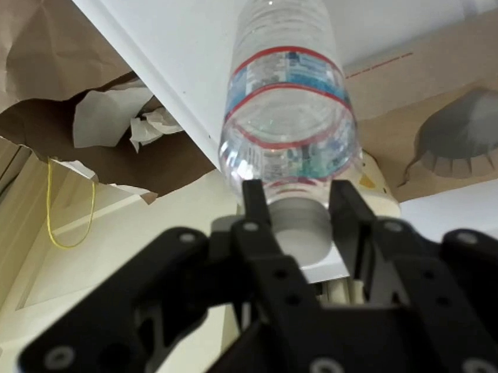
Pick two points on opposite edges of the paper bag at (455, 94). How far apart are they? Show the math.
Physical span ≈ 12.4 cm
Opposite edges: (439, 30), (477, 182)
Span in pixels = √((477 − 439)² + (182 − 30)²) = 157 px
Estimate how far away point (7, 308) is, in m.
1.310
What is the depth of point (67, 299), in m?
1.132
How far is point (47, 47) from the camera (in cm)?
57.1
